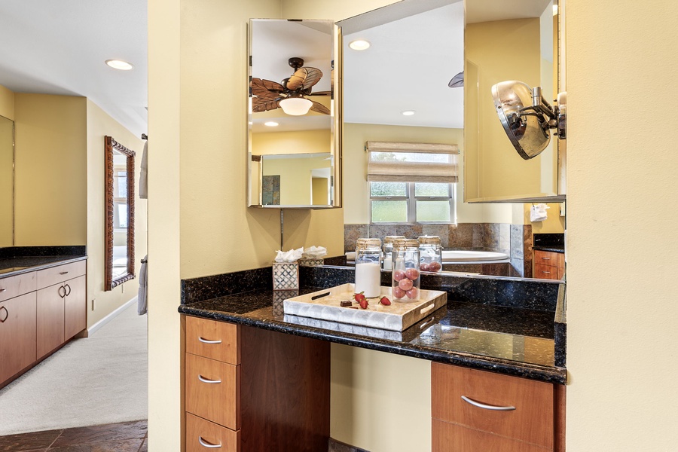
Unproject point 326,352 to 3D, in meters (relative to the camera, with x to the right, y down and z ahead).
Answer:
(-0.06, 0.63, 2.04)

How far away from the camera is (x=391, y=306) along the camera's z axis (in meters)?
1.46

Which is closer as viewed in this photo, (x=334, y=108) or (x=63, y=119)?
(x=334, y=108)

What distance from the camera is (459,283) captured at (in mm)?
1695

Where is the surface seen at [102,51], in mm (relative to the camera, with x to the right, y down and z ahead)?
(-1760, -1300, 3078)

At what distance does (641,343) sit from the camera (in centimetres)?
85

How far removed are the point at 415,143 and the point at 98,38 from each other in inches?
96.0

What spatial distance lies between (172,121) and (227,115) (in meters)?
0.27

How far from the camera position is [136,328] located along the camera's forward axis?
4617mm

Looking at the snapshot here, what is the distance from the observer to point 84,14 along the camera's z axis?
252 centimetres

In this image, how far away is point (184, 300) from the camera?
1.70 m

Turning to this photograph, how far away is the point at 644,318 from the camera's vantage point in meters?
0.85

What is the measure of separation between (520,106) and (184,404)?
1.66m

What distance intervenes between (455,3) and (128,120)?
15.5 ft

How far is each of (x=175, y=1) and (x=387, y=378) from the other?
1.84 metres

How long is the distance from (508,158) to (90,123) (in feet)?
14.3

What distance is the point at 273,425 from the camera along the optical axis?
68.4 inches

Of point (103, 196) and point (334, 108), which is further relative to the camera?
point (103, 196)

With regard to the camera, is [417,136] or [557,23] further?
[417,136]

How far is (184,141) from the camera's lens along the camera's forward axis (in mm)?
1694

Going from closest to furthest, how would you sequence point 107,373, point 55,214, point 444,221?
point 444,221 → point 107,373 → point 55,214

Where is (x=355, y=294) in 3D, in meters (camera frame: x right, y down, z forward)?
(0.06, 0.25, 1.48)

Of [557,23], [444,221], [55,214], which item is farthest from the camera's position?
[55,214]
